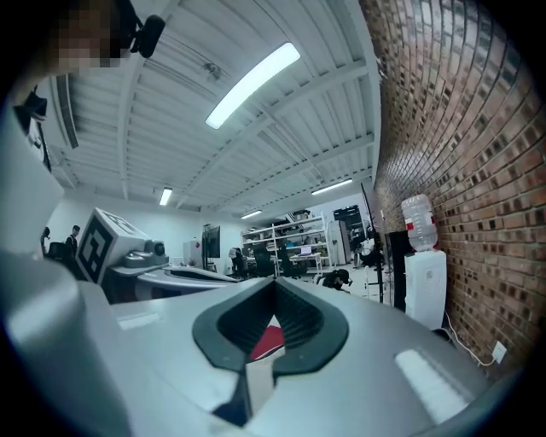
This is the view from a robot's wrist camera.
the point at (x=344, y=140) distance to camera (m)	2.18
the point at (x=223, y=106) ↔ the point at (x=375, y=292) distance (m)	3.44
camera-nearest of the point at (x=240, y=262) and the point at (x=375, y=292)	point at (x=375, y=292)
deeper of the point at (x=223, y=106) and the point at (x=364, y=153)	point at (x=364, y=153)
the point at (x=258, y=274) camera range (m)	3.50
